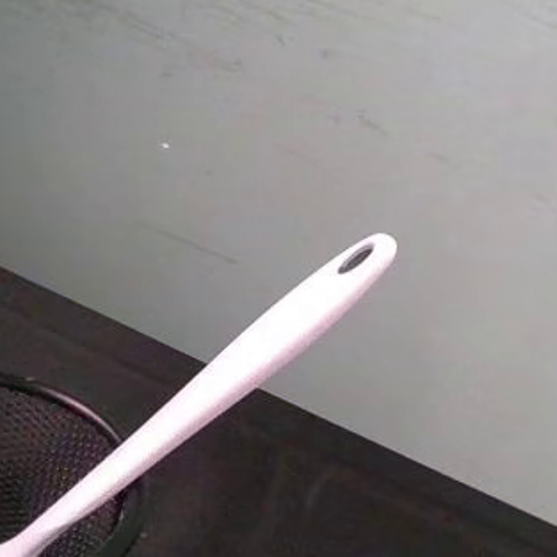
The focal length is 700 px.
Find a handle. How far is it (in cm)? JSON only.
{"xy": [296, 322], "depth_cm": 16.6}
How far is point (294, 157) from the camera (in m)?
0.691
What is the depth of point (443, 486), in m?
0.408
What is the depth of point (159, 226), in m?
0.763
